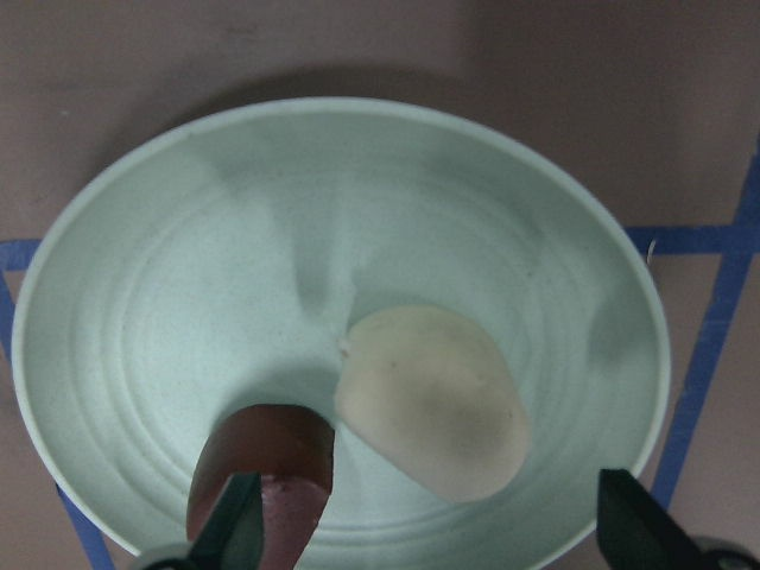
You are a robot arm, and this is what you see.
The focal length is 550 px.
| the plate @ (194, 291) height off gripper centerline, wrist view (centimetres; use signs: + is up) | +5.5 |
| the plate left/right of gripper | left |
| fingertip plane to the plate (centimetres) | 1.9 |
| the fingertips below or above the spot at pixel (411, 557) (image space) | above |
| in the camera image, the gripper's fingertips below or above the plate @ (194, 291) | below |
